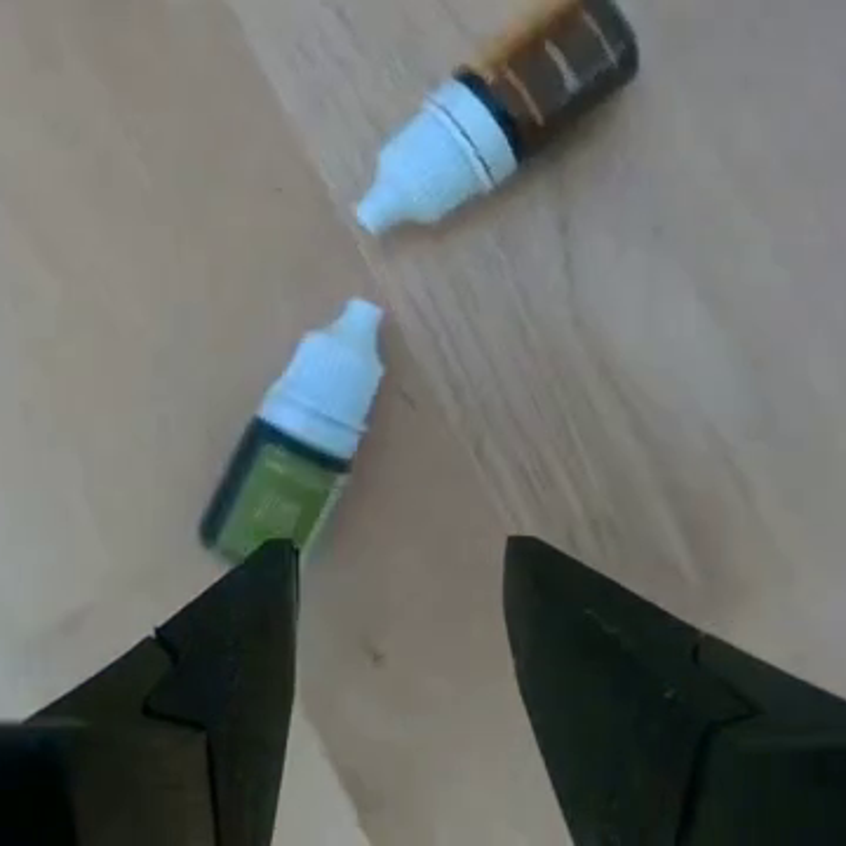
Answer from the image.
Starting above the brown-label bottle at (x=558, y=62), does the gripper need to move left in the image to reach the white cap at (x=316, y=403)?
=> yes
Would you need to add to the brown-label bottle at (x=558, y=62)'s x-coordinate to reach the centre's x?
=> no
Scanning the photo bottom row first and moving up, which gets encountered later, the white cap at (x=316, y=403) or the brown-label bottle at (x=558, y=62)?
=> the brown-label bottle
